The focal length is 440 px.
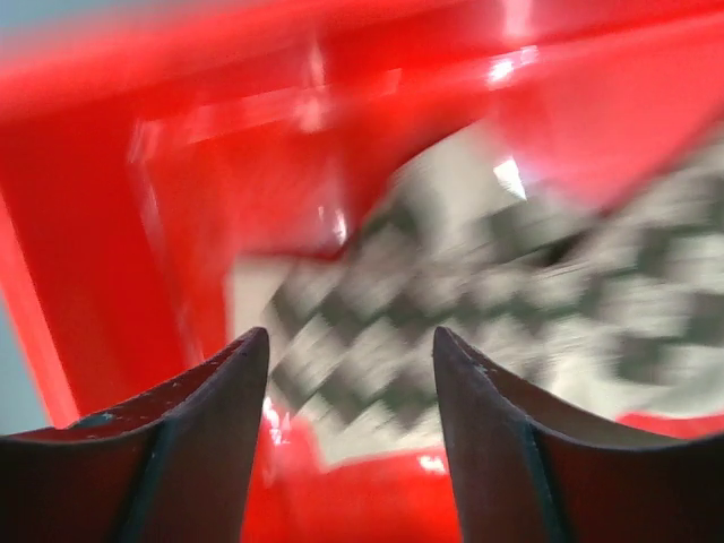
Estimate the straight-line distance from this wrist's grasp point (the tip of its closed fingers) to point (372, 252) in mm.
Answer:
61

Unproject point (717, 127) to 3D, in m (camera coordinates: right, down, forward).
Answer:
(0.149, -0.062, 0.183)

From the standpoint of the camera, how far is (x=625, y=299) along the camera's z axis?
20.1cm

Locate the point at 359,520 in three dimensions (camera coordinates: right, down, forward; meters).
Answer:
(-0.002, 0.142, 0.254)

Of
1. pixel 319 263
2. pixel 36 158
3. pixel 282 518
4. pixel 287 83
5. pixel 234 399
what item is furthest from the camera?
pixel 282 518

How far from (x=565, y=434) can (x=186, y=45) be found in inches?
5.80

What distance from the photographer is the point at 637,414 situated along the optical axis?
0.218 meters

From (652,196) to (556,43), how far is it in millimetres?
78

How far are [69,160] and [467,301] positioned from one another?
0.572ft

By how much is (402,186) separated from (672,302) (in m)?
0.135

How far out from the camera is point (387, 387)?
0.679 feet

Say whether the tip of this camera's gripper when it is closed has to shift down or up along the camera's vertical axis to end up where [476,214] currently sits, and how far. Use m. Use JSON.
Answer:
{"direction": "up", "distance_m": 0.047}

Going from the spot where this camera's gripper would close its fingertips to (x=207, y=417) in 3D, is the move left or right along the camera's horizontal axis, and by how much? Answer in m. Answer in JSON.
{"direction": "left", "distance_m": 0.026}

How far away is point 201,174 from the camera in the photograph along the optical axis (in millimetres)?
212

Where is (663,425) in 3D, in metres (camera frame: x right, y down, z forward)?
(0.151, 0.075, 0.219)

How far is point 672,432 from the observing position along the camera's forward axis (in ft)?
0.722

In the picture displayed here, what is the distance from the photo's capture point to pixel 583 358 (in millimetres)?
205

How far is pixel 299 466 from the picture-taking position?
24.9 cm

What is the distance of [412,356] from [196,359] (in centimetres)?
11.7

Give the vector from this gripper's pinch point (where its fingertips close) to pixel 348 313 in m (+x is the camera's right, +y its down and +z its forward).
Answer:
(-0.002, -0.003, 0.051)

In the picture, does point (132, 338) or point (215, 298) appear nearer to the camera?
point (132, 338)

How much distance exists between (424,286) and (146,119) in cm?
15.0

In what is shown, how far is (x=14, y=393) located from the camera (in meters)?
0.260

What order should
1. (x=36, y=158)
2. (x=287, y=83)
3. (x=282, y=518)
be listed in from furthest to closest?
(x=282, y=518), (x=287, y=83), (x=36, y=158)

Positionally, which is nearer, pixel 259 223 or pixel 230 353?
pixel 230 353

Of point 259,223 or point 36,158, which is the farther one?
point 259,223

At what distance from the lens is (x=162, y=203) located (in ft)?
0.713
